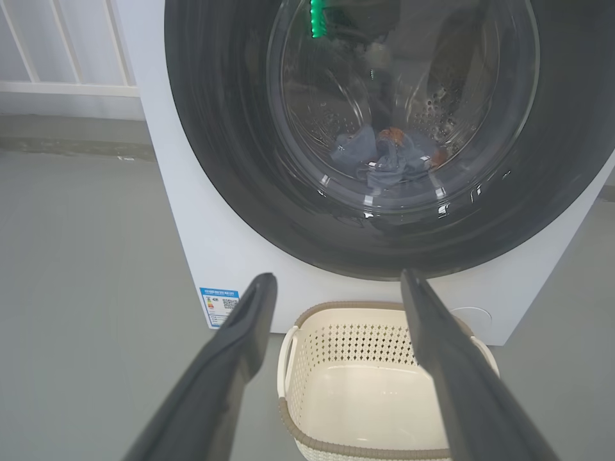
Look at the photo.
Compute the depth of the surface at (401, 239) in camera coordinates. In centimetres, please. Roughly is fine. 39 centimetres
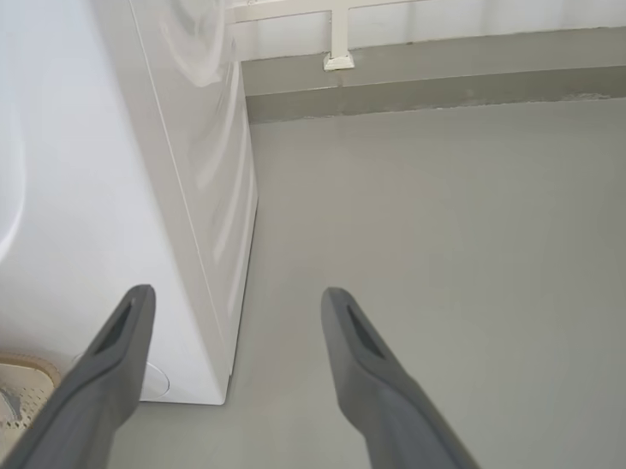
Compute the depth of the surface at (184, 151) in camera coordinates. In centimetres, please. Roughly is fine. 32 centimetres
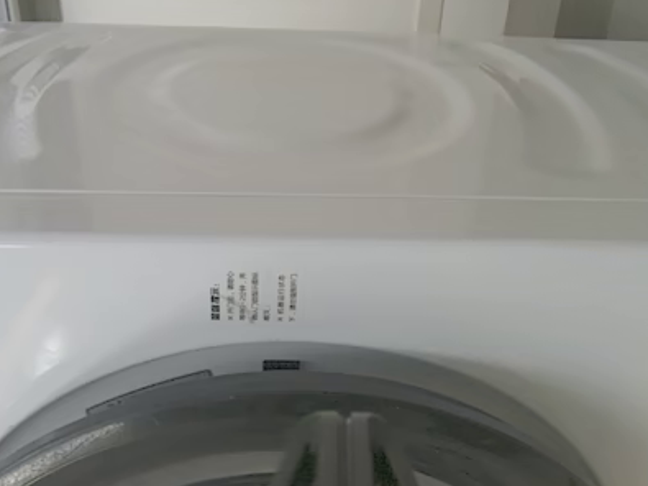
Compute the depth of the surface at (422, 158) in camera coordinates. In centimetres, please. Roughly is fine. 47 centimetres
